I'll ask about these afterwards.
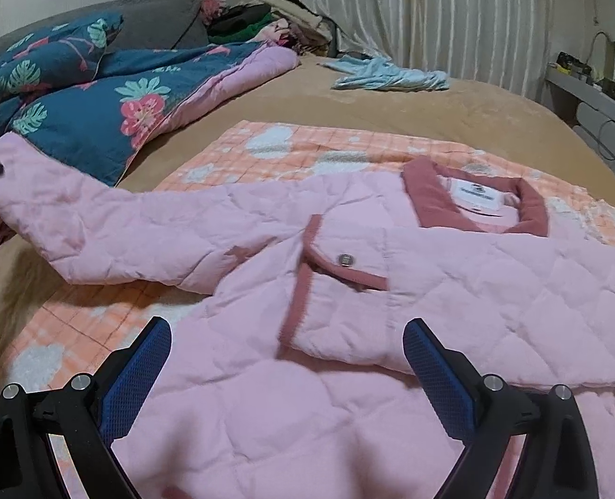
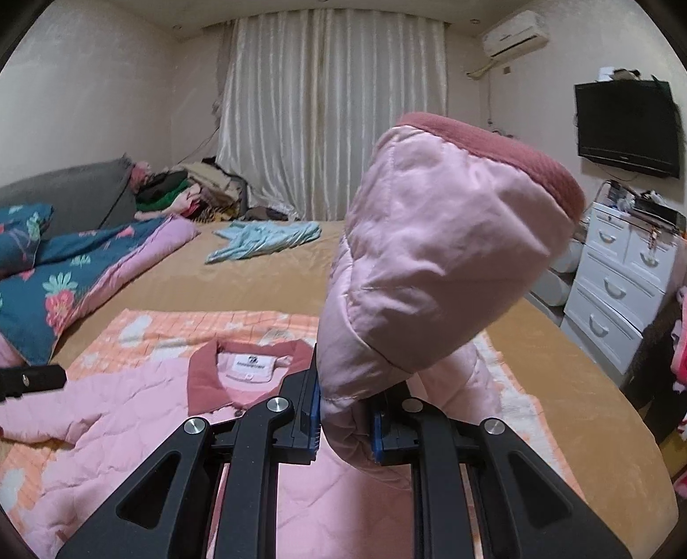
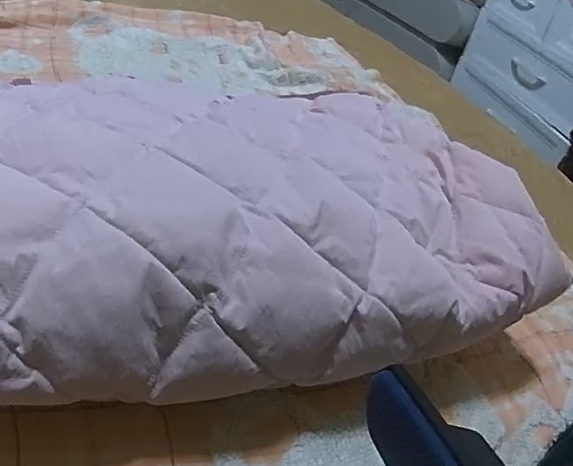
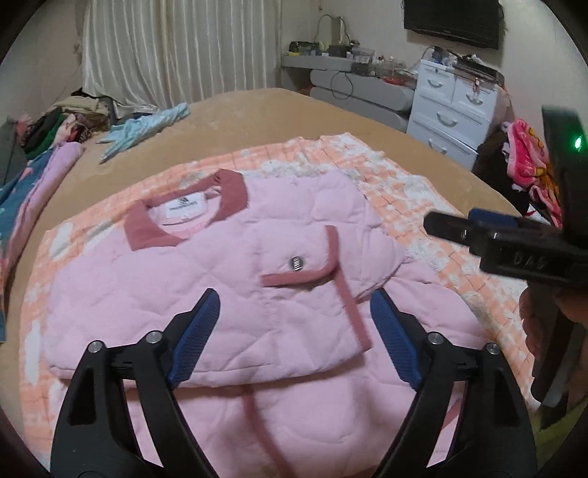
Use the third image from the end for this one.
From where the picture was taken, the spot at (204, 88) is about 211.8 centimetres away.
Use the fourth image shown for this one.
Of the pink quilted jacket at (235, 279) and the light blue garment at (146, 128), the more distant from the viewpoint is the light blue garment.
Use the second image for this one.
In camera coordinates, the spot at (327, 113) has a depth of 227.0 centimetres.
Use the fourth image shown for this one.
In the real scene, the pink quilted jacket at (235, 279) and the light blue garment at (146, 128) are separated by 93.9 centimetres, point to point.
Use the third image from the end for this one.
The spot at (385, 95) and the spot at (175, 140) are 230.6 centimetres apart.
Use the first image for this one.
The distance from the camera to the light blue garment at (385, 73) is 91.3 centimetres.
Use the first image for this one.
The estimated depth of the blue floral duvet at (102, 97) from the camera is 46.0 centimetres.
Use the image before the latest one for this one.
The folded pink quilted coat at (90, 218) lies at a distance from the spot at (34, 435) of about 12.1 centimetres.
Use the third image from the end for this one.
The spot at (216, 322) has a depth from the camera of 61.5 centimetres.
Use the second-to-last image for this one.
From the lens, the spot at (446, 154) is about 47.0 centimetres away.
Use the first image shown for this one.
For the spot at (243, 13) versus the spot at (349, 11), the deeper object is the spot at (349, 11).
